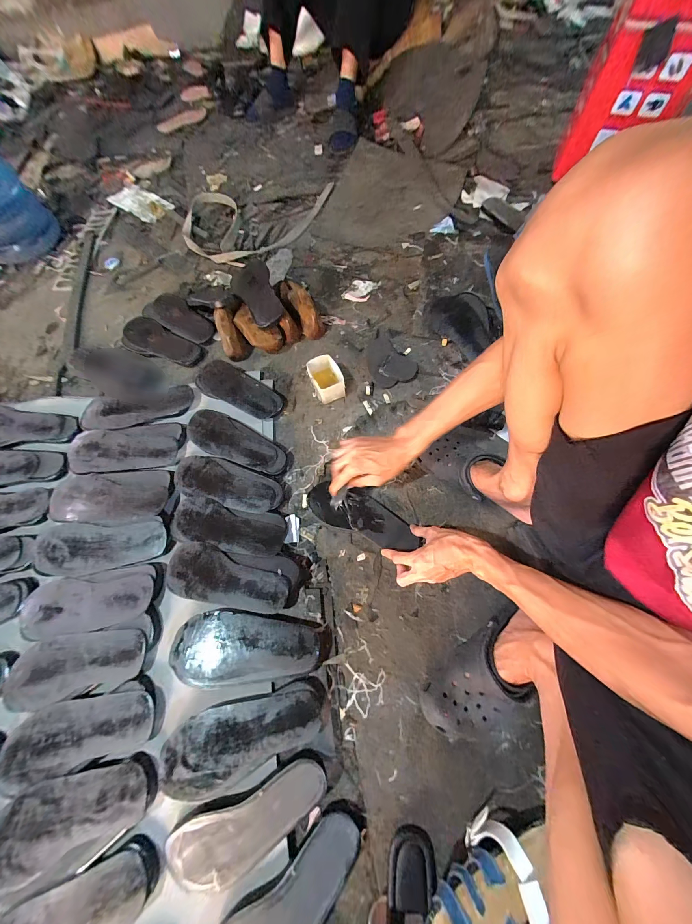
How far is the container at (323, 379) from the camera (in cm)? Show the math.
Edge pixels: (317, 356), (335, 401)
Actual span ~ 11.8 cm
Span in pixels = sqrt((335 - 317)**2 + (401 - 356)**2) = 48 px
Focal length ~ 300 px
Distance = focal length * actual span / span in pixels = 300 * 11.8 / 48 = 73.8 cm
